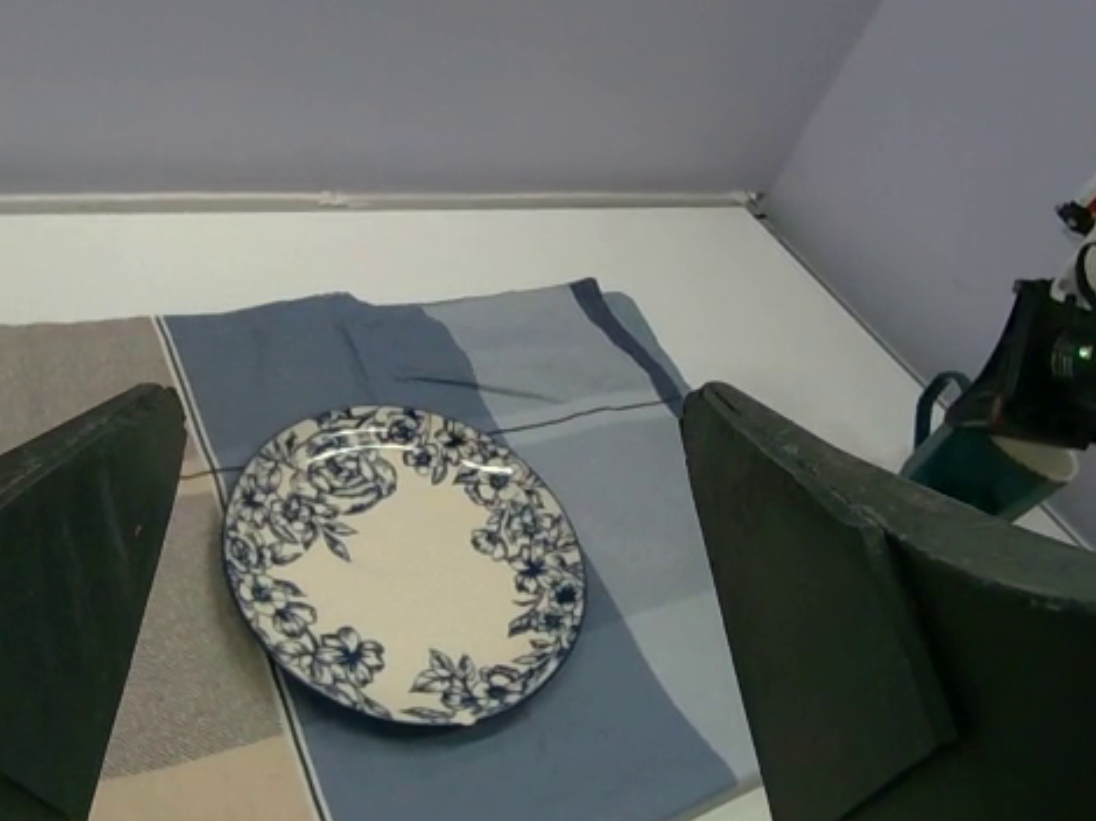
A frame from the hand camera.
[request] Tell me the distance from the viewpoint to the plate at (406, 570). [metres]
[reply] 0.532 metres
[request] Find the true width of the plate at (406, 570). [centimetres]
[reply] 21.3 centimetres
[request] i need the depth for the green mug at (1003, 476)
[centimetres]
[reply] 60.7 centimetres
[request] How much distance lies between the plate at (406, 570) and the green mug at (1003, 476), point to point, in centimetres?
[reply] 40.4 centimetres
